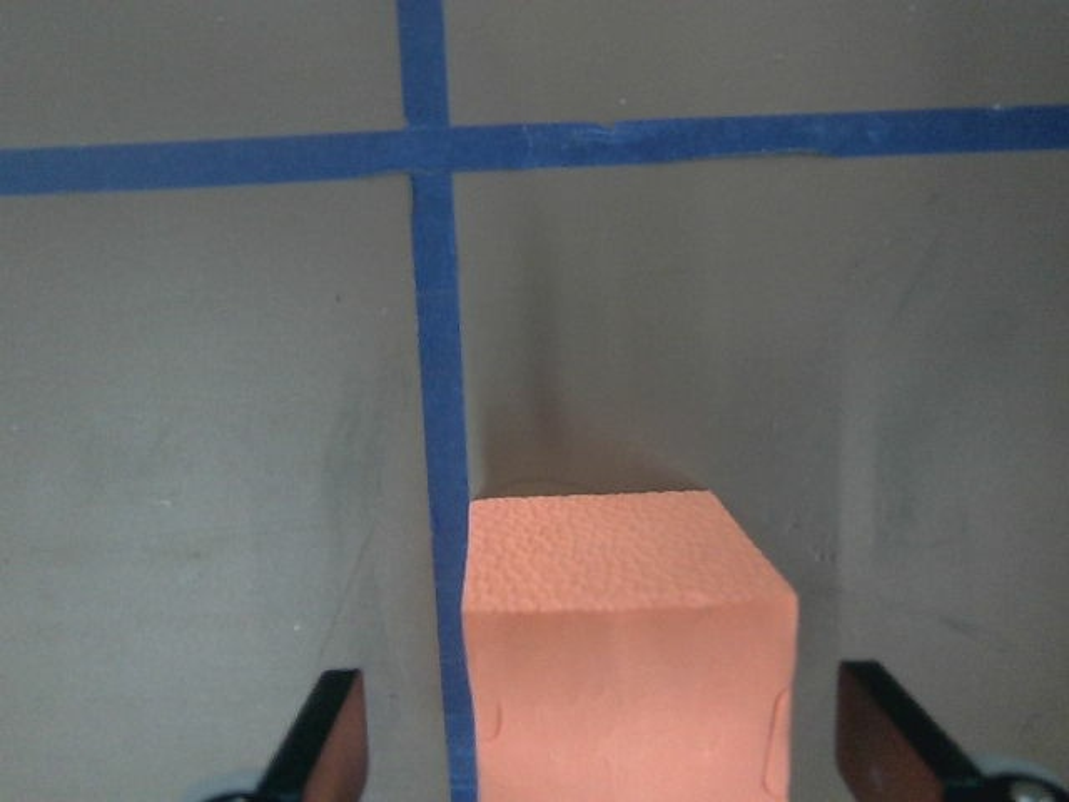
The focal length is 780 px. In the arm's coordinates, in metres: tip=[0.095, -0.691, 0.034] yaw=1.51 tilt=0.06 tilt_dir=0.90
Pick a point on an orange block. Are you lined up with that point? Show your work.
Orange block: pixel (628, 622)
Going straight down, the gripper lands at: (595, 682)
Error right in the image ≈ 0.005 m
Error up in the image ≈ 0.022 m
Image right, in the arm's axes = (cos(yaw), sin(yaw)) = (cos(1.51), sin(1.51)) = (0.061, 0.998)
Image up, in the arm's axes = (-sin(yaw), cos(yaw)) = (-0.998, 0.061)
Move = error right × image right + error up × image up = 0.005 × (0.061, 0.998) + 0.022 × (-0.998, 0.061) = (-0.022, 0.006) m
New position = tip + move = (0.095, -0.691) + (-0.022, 0.006) = (0.073, -0.685) m
Distance to move = √((-0.022)² + 0.006²) = 0.023 m
Lined up (within 0.02 m)? 0.023 ≥ 0.02, so no
